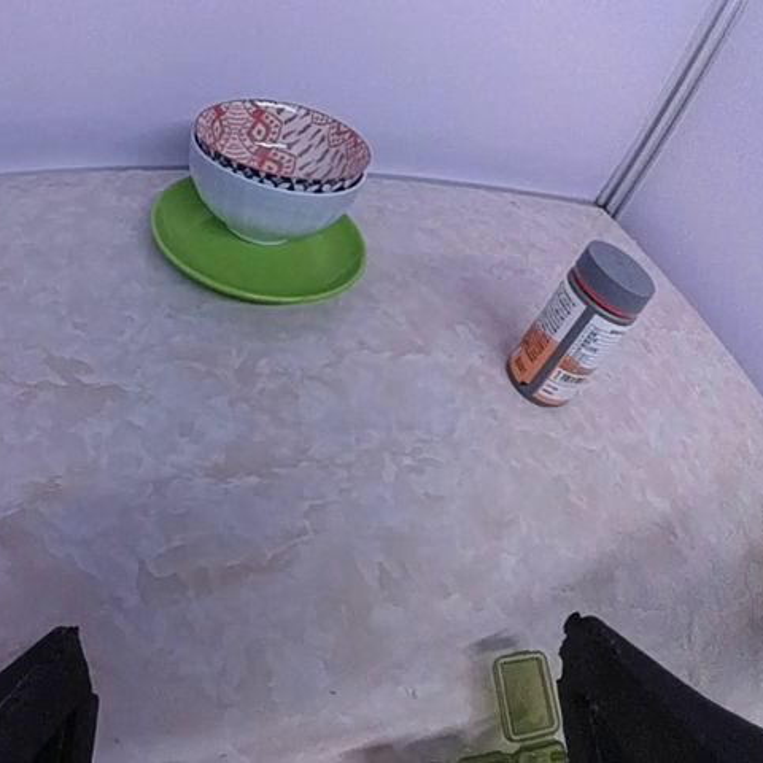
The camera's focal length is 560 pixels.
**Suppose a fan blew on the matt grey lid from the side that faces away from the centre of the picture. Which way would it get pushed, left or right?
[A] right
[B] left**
B

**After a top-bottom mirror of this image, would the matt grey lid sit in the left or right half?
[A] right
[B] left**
A

